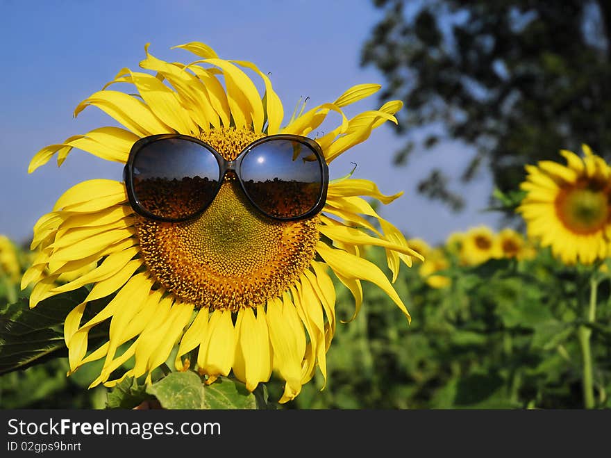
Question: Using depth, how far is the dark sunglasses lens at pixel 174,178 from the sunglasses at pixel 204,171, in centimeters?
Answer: Best guess: 2.3 centimeters.

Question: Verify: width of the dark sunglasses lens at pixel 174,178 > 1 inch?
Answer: yep

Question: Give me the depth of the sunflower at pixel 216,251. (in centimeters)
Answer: Its depth is about 75.3 centimeters.

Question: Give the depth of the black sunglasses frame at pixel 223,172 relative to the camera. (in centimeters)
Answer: That's 73.2 centimeters.

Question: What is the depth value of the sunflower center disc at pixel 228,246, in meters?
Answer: Looks like 0.753 meters.

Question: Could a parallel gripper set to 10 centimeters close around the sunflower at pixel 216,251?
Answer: nope

